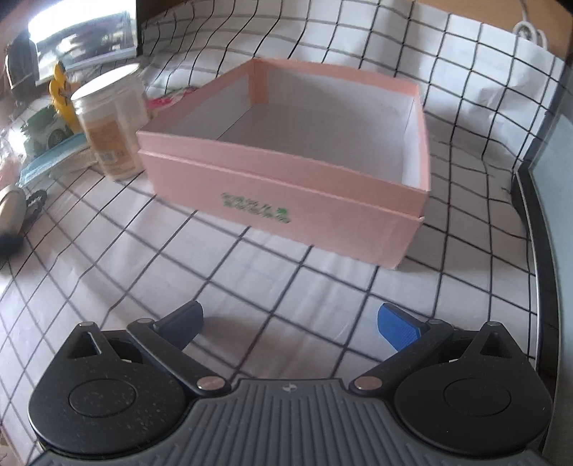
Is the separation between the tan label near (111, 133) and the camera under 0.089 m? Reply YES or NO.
NO.
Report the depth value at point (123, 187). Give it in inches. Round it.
9 in.
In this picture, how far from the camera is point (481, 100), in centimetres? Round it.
22 cm.
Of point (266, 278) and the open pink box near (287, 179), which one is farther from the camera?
Point (266, 278).
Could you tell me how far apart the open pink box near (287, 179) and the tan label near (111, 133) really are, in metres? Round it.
0.18 m.
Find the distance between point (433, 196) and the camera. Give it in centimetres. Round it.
22 cm.
